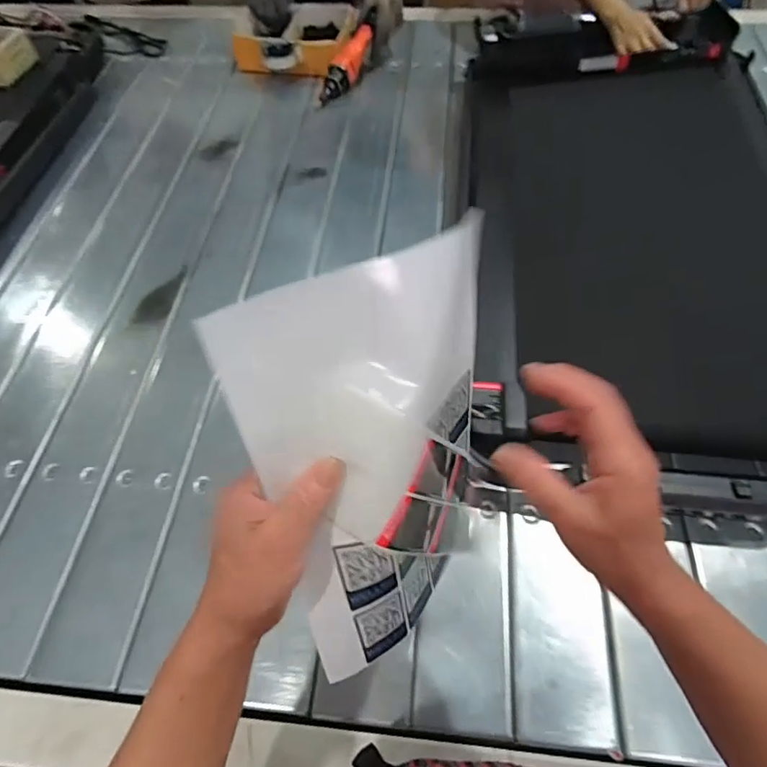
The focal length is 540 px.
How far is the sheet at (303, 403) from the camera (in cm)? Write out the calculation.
Endpoints: (256, 294), (391, 649)
Physical size ≈ 23.2 cm
Apparent size = √((391 − 256)² + (649 − 294)²) = 380 px
Depth = focal length × physical size ÷ apparent size = 540 × 23.2 ÷ 380 = 33.0 cm
